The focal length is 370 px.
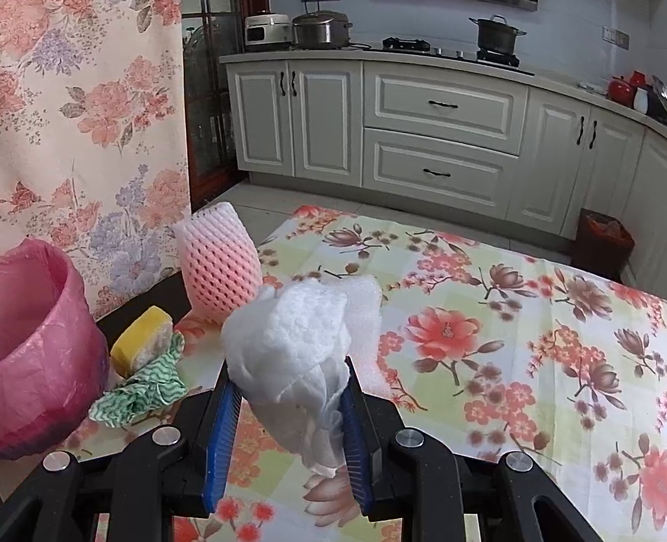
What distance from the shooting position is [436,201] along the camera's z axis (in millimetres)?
1695

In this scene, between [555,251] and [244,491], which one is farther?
[555,251]

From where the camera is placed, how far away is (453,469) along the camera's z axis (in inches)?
2.54

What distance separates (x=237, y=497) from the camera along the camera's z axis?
8.59 inches

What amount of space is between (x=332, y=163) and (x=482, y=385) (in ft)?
5.40

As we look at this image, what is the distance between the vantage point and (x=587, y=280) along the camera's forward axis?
0.42 metres

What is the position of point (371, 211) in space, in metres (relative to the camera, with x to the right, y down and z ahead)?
(0.193, -0.298, 1.821)

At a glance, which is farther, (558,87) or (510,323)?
(558,87)

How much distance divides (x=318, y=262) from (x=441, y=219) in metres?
1.44

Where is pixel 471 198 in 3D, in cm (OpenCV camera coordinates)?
(65.4, -33.5, 161.4)

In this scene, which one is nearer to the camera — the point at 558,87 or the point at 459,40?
the point at 558,87

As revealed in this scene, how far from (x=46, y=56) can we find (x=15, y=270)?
1.038ft

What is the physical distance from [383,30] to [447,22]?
375 mm

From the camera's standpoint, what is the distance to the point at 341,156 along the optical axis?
176.7cm

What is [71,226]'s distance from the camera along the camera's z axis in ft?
1.50

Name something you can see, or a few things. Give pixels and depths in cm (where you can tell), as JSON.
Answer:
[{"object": "sponge", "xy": [140, 344], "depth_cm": 27.2}, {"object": "pink bin", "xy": [11, 362], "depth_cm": 20.5}, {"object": "net sleeve", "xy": [217, 267]}, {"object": "worktop", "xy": [550, 362], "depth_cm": 31.6}, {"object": "green cloth", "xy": [140, 391], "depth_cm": 24.8}]

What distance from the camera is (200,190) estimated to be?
1.97 meters

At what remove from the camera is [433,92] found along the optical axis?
1.41 meters
